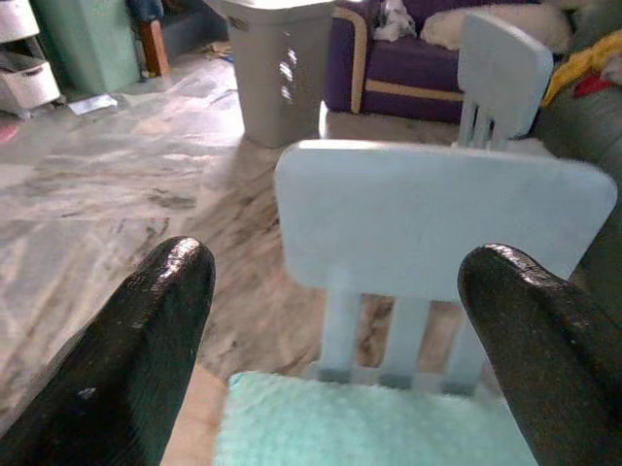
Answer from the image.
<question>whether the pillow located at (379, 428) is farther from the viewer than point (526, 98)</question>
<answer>No</answer>
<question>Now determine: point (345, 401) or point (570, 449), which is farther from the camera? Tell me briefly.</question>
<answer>I'd go with point (345, 401).</answer>
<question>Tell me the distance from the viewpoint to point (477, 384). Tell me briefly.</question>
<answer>56.4 centimeters or so.</answer>
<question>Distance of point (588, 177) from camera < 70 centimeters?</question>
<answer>Yes</answer>
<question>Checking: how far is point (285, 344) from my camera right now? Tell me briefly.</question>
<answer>The camera is 97.6 centimeters from point (285, 344).</answer>
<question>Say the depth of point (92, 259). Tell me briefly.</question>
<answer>Somewhere near 117.3 centimeters.</answer>
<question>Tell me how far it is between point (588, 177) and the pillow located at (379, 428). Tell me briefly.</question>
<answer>About 36.2 centimeters apart.</answer>
